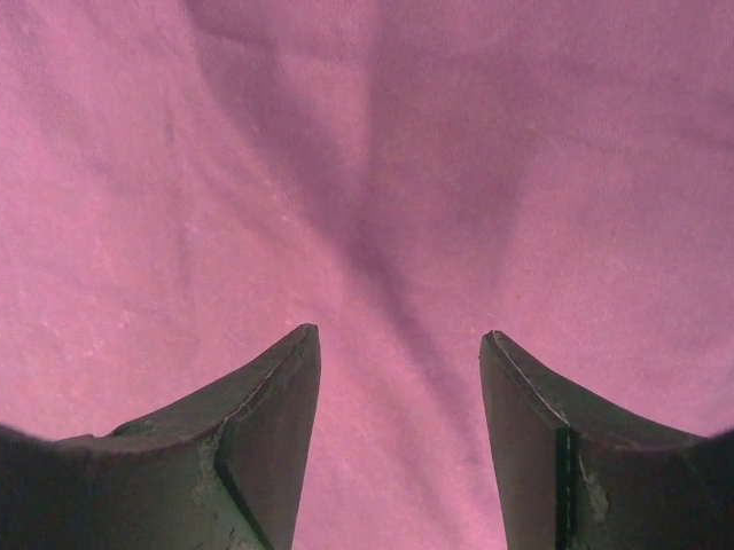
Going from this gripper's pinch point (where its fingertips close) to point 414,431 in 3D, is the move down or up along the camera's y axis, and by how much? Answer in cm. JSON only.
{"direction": "down", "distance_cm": 5.6}

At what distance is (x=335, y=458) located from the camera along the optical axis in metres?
0.253

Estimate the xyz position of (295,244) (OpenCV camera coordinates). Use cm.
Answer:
(-2.8, -1.2, 19.8)

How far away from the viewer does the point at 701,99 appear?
0.155 meters

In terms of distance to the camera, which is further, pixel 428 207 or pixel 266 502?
pixel 428 207

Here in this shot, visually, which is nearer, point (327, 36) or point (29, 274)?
point (327, 36)

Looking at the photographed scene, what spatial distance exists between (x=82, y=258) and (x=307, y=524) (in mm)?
182

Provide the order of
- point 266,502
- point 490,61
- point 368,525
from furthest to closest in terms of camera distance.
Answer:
1. point 368,525
2. point 490,61
3. point 266,502

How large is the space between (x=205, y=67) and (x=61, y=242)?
99 mm

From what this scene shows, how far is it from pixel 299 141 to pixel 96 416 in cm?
18.0

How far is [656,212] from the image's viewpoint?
0.572 ft

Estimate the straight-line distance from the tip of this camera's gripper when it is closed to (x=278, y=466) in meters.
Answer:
0.057

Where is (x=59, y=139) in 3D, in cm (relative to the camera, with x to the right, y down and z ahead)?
(-11.2, -5.0, 19.0)

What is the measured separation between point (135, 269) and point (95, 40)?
0.284 feet

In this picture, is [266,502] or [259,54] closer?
[266,502]

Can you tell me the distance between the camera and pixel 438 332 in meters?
0.209

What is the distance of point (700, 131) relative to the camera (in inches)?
6.28

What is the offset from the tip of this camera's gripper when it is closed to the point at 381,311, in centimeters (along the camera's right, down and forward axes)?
(-0.3, -0.5, 5.9)

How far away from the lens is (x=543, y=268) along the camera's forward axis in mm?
190

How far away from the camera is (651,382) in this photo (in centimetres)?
20.9

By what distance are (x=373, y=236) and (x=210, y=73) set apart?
0.079 meters

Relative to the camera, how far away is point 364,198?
0.610 feet

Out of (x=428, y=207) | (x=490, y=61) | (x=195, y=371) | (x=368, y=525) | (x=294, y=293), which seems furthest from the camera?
(x=368, y=525)

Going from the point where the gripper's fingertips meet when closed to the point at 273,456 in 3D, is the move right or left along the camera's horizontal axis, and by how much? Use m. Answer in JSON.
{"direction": "left", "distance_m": 0.028}

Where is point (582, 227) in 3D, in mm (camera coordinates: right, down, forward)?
(81, -18, 180)

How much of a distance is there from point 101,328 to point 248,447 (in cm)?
17.6

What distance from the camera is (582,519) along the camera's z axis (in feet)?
0.205
